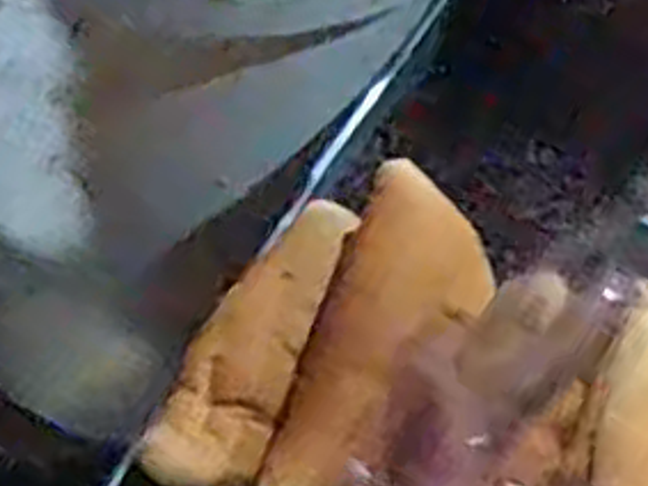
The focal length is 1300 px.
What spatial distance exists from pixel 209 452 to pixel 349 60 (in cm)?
20.4

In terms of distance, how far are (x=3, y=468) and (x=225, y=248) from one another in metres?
0.149

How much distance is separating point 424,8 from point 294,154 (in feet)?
0.318

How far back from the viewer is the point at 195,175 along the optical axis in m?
0.609

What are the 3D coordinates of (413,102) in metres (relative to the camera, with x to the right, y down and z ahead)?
(0.046, -0.072, 0.666)

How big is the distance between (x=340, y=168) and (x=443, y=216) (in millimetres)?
98

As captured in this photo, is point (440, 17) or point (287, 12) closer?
point (287, 12)

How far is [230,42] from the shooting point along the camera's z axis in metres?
0.573

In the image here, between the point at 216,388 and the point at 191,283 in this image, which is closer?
the point at 216,388

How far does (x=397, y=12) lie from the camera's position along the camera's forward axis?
0.633 m

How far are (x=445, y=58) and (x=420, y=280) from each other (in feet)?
0.478

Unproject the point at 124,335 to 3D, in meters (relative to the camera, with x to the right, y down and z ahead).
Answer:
(-0.096, 0.045, 0.637)

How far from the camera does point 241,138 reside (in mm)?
614

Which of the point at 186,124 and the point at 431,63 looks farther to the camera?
the point at 431,63

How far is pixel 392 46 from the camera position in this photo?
2.128 feet

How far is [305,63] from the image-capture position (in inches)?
24.11

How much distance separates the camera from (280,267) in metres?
0.562

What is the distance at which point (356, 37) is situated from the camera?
62.4 centimetres

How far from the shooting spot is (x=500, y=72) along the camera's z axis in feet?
2.205

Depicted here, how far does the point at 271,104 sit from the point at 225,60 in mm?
44

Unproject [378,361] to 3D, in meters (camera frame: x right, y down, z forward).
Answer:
(0.024, 0.052, 0.569)
